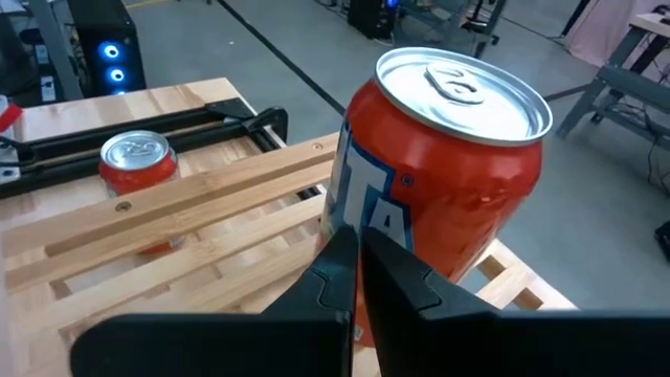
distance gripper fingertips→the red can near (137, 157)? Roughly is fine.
27 centimetres.
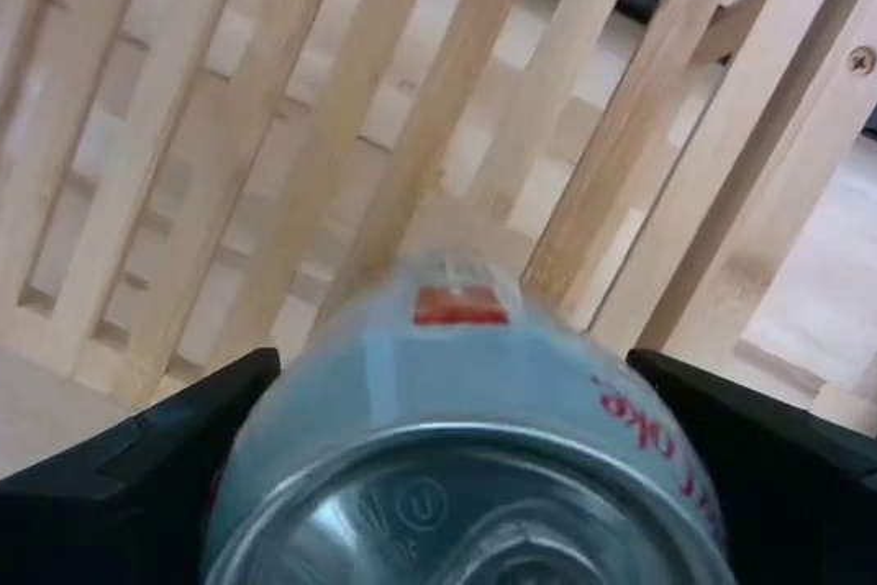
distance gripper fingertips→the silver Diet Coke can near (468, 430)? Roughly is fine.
5 centimetres.
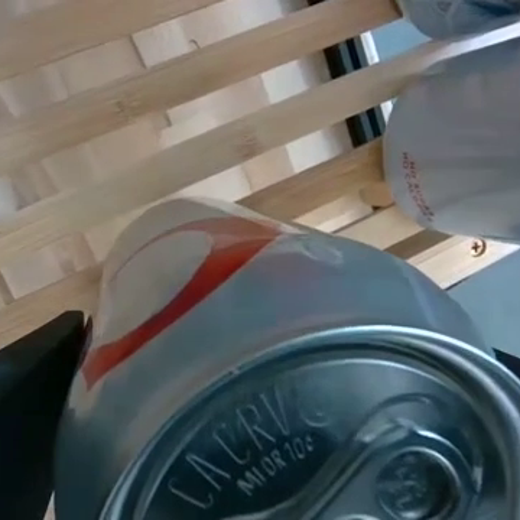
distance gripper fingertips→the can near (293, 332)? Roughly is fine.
5 centimetres.
